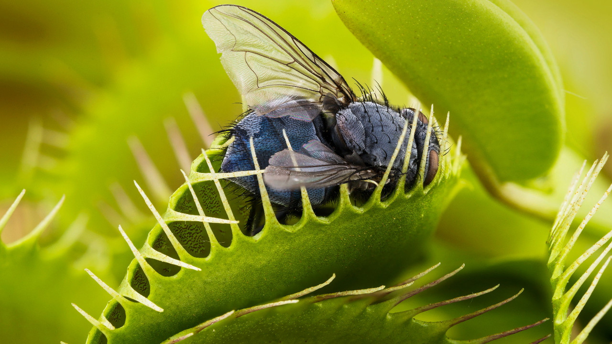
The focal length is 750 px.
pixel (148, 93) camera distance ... 6.2 cm
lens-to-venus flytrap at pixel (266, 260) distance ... 3.6 cm
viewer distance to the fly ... 4.3 cm
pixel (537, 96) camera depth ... 4.4 cm
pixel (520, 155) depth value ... 4.7 cm
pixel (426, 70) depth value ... 4.4 cm
